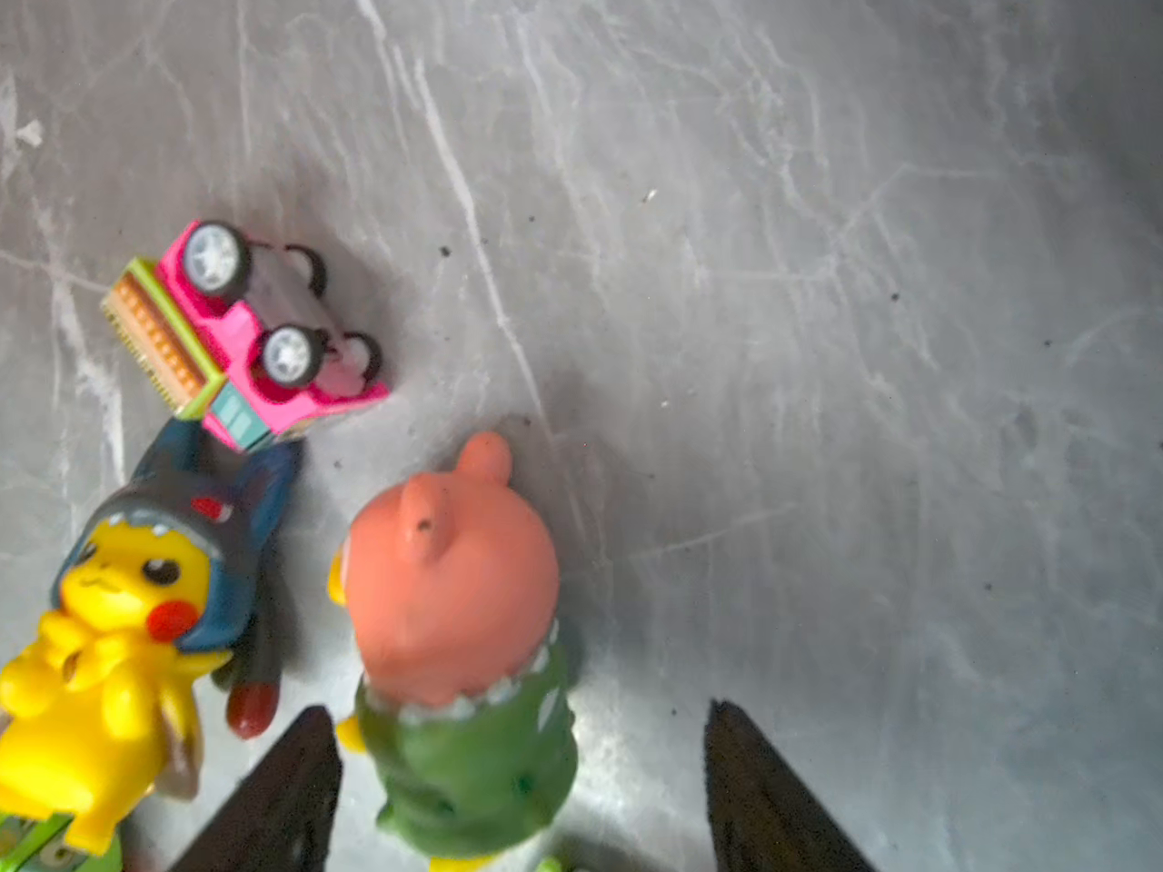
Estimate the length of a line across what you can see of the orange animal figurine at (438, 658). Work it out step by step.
Actual span ≈ 3.4 cm
Opposite edges: (363, 666), (558, 646)
Span in pixels = √((558 − 363)² + (666 − 646)²) = 196 px
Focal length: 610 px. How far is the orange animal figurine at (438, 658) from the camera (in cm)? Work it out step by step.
Distance from the camera = focal length × actual span / span in pixels = 610 × 3.4 / 196 = 10.6 cm
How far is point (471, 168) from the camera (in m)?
0.135
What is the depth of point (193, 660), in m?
0.115
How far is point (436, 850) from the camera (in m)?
0.104
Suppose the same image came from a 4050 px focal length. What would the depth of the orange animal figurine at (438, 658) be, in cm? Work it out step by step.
Distance from the camera = focal length × actual span / span in pixels = 4050 × 3.4 / 196 = 70.3 cm
